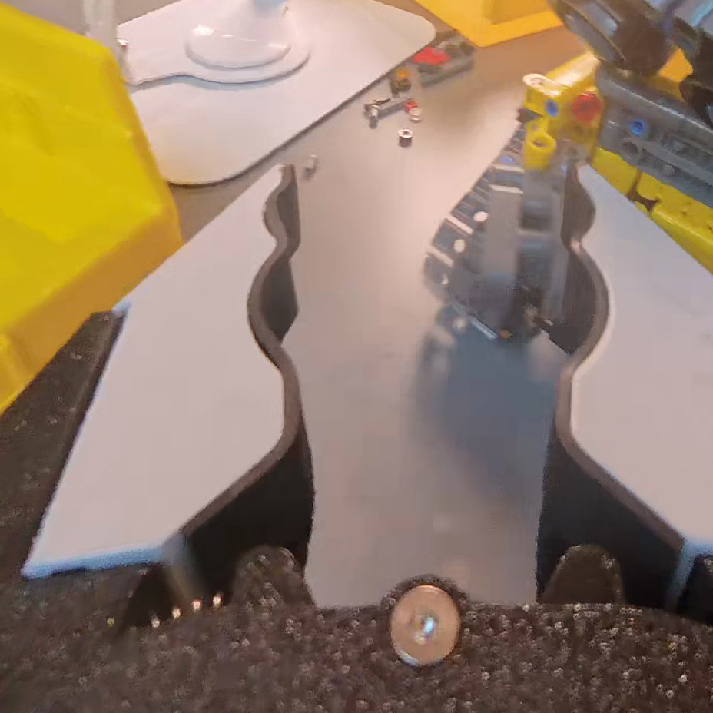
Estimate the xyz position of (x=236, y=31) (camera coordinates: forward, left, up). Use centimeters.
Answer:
(36.9, 7.6, 20.6)

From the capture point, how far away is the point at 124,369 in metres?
0.09

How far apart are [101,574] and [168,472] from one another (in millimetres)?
11

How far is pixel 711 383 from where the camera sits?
7.7 centimetres

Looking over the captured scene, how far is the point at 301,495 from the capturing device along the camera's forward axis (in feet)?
0.26

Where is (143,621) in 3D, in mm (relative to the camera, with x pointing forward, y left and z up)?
(66, 19, -23)

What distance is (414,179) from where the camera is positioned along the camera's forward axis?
11.76 inches

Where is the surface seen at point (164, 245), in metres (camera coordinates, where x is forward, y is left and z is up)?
(0.223, 0.066, 0.041)

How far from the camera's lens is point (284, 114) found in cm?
33.0

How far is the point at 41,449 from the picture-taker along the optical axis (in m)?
0.08

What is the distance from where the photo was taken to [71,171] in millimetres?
230

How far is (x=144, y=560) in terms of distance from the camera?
0.07 m

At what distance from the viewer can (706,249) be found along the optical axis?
14.2 centimetres

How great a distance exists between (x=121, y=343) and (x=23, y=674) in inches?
1.61
